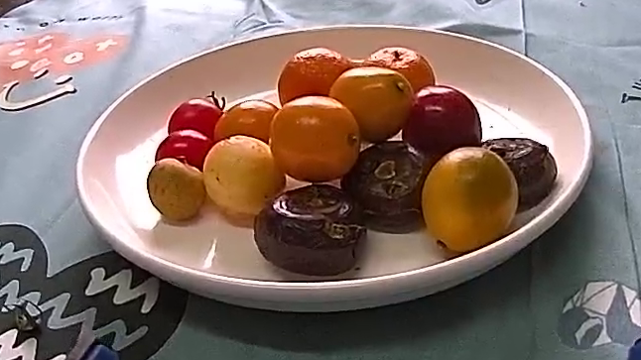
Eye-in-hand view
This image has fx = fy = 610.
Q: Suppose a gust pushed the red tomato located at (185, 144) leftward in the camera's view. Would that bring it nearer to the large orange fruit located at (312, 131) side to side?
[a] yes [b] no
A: [b] no
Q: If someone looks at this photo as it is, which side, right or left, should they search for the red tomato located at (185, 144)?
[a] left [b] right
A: [a] left
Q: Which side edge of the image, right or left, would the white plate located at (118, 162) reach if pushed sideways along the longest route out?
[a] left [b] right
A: [b] right
